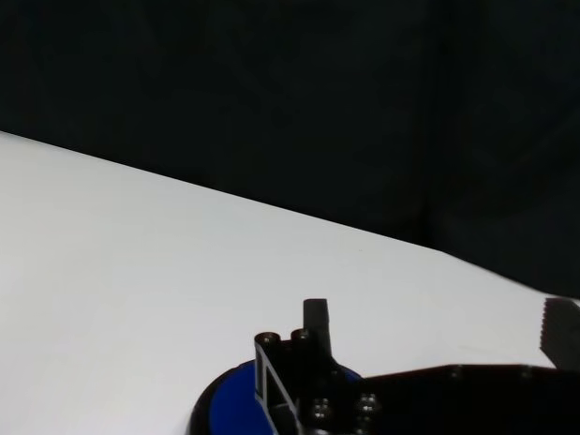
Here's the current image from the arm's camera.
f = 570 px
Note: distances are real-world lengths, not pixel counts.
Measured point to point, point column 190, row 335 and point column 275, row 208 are nineteen centimetres apart.
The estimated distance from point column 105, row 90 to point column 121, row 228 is sixteen centimetres.
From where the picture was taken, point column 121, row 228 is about forty-four centimetres away.
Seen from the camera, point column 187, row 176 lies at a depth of fifty-three centimetres.
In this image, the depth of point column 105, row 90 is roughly fifty-three centimetres.
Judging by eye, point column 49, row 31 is fifty-three centimetres from the camera.
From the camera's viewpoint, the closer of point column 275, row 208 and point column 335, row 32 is point column 335, row 32.
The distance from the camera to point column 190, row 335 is thirty-one centimetres.
